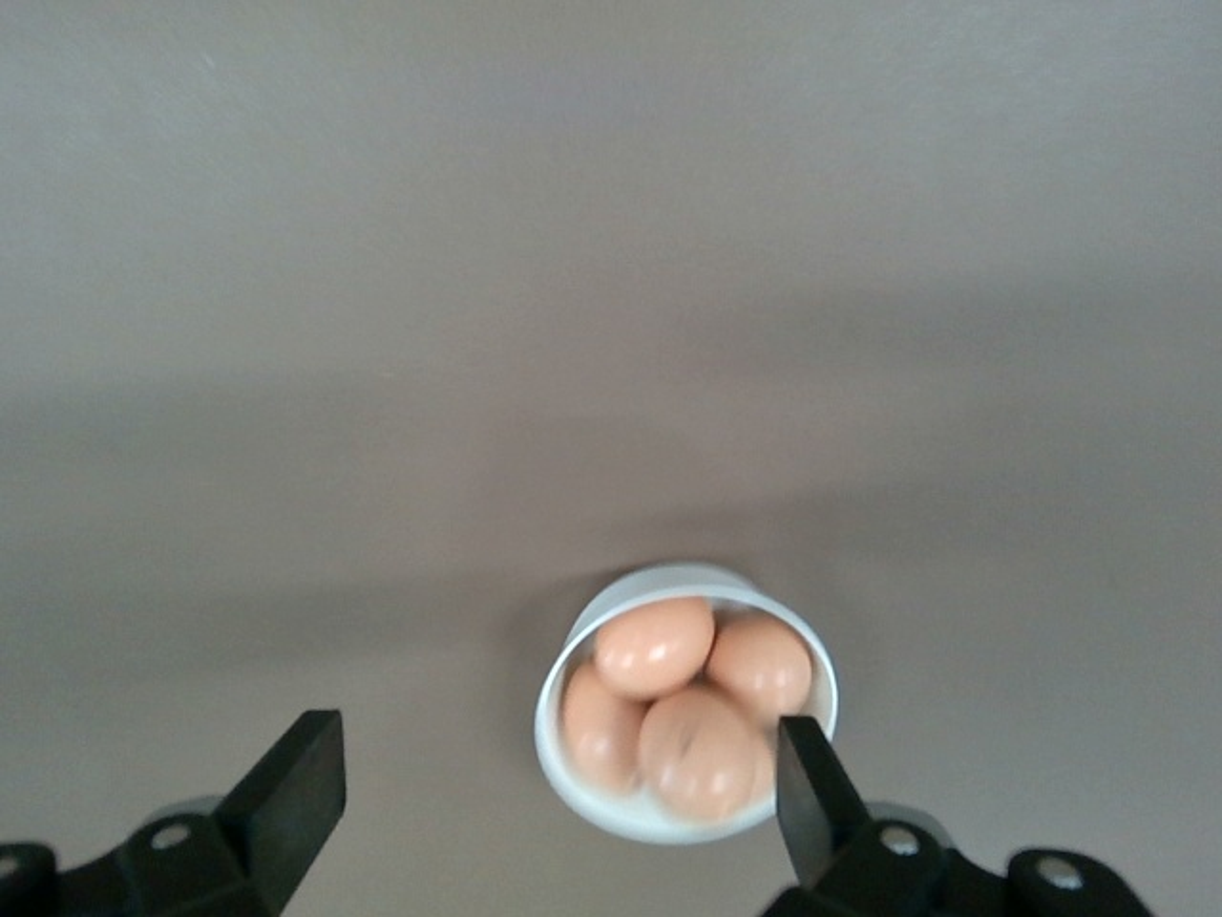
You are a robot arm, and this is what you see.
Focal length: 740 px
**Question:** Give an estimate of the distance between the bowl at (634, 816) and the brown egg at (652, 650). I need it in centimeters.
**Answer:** Looks like 7.8 centimeters.

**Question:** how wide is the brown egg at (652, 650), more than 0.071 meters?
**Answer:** no

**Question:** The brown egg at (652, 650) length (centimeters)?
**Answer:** around 4.9 centimeters

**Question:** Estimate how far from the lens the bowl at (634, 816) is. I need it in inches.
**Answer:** 11.8 inches.

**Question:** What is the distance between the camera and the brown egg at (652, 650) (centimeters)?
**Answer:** Maybe 27.6 centimeters.

